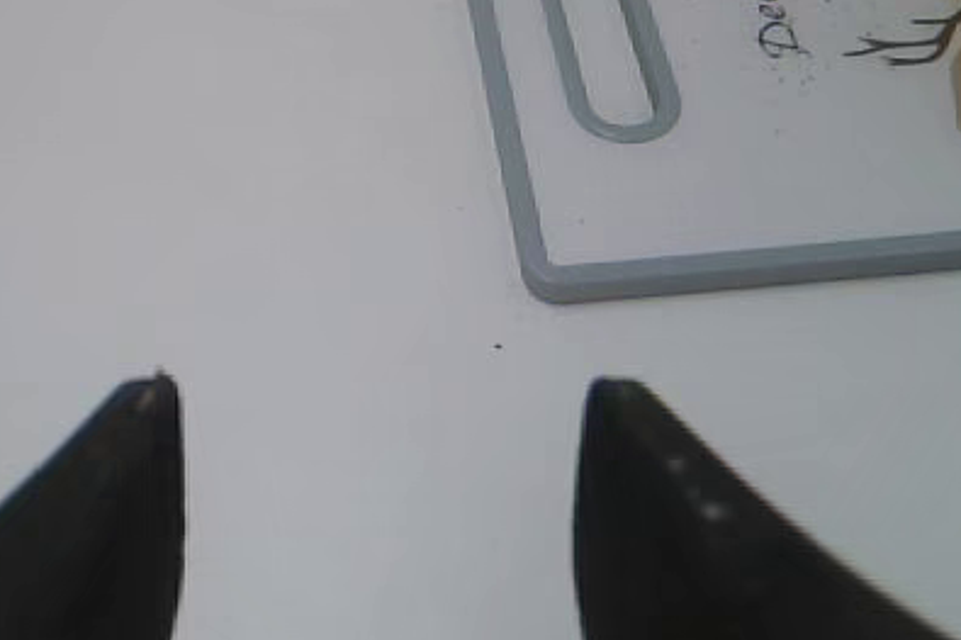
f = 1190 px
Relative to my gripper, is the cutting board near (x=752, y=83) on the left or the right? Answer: right
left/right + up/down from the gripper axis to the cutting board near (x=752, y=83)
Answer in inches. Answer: right: 5.6; down: 2.3
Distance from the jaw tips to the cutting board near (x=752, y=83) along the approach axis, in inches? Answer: 12.7
